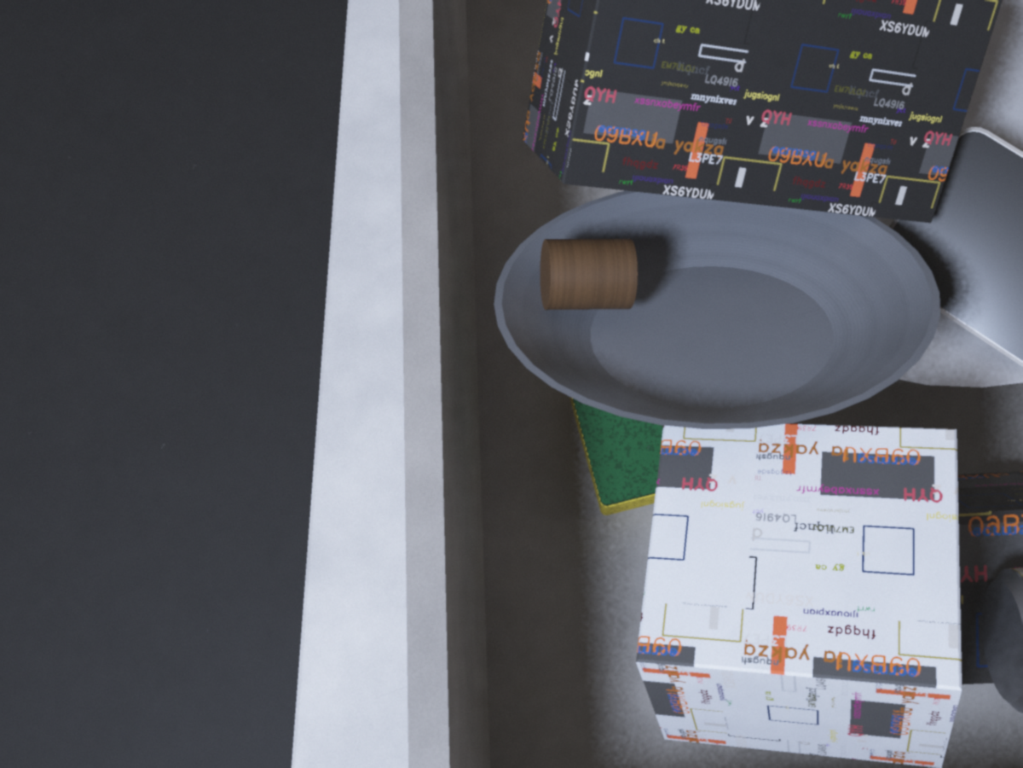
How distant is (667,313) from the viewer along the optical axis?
0.505m

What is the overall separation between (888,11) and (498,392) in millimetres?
254

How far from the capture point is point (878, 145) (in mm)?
495

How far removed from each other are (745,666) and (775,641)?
0.012 m

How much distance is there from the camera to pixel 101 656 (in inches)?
53.75

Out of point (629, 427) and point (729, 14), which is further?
point (629, 427)

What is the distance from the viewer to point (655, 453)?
574 mm

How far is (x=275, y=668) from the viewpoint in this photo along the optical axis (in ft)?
4.427

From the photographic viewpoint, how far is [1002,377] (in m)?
0.533

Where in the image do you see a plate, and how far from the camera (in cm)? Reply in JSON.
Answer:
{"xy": [726, 312], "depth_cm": 50.2}

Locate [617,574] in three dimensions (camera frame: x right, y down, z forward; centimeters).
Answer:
(5.0, 9.0, 58.6)

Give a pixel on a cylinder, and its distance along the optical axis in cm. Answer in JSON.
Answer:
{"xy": [588, 274], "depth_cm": 47.7}

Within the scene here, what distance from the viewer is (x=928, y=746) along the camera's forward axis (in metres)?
0.419

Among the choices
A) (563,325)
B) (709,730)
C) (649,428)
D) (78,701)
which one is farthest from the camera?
(78,701)

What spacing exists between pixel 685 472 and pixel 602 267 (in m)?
0.094

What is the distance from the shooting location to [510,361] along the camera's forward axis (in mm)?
622

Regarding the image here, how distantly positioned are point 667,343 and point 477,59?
0.848 feet

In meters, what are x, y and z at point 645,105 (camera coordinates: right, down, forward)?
(0.050, -0.104, 0.465)

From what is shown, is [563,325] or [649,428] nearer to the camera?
[563,325]
